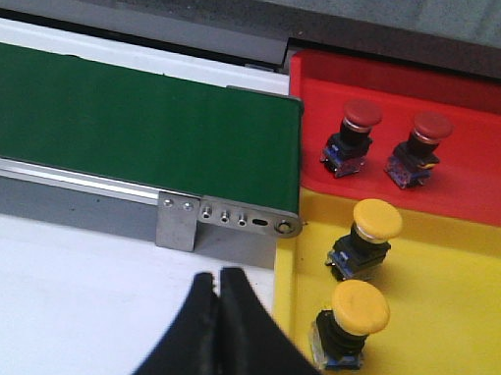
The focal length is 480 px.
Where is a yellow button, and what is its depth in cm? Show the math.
Location: (361, 309)
Edge pixels: (352, 279), (367, 334)
Apparent span = √((367 - 352)² + (334 - 279)²) = 57 px
Real span ≈ 3.5 cm
Distance from the camera = focal length × real span / apparent span = 480 × 3.5 / 57 = 29.5 cm
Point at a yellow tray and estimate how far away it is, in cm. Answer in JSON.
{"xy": [450, 359], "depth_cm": 37.5}
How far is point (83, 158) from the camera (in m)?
0.38
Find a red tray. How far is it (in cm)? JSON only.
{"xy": [480, 183], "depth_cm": 52.7}
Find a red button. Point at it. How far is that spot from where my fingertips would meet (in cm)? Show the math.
Where the fingertips would meet: pixel (227, 308), depth ≈ 11.7 cm
Red button: pixel (362, 113), depth ≈ 45.9 cm
Ahead = object depth - fingertip depth = 45.9 - 11.7 = 34.2 cm
Right of the fingertips ≈ 13.7 cm
Down from the fingertips ≈ -9.1 cm
Total distance = √(ahead² + right² + down²) = √(34.2² + 13.7² + (-9.1)²) = 37.9 cm
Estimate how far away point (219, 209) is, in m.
0.37
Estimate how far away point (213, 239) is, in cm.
43.2
